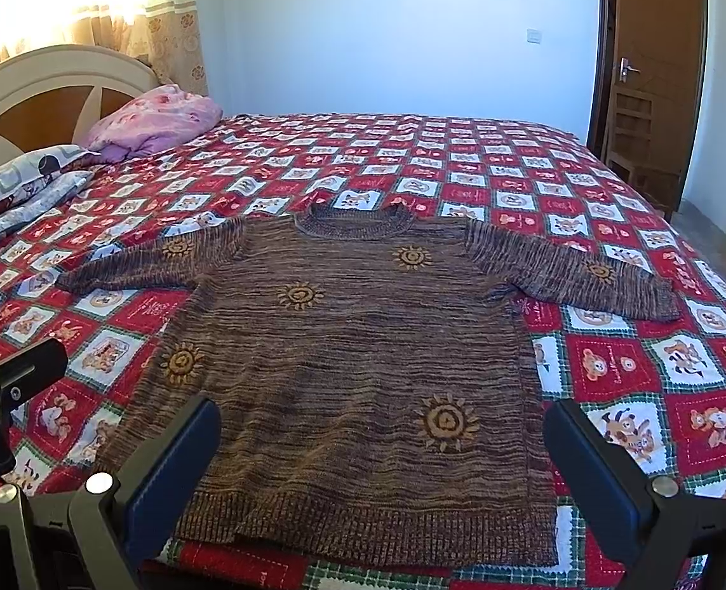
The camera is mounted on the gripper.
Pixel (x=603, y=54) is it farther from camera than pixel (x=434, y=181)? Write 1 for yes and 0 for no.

1

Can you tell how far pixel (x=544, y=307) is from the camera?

0.430m.

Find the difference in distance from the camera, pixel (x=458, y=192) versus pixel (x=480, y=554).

0.524m.

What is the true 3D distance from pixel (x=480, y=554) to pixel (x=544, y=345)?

0.235m.

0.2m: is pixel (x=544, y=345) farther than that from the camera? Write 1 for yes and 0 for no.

1

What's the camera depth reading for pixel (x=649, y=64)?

1.613m.

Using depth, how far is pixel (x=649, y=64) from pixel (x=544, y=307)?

2.433m.

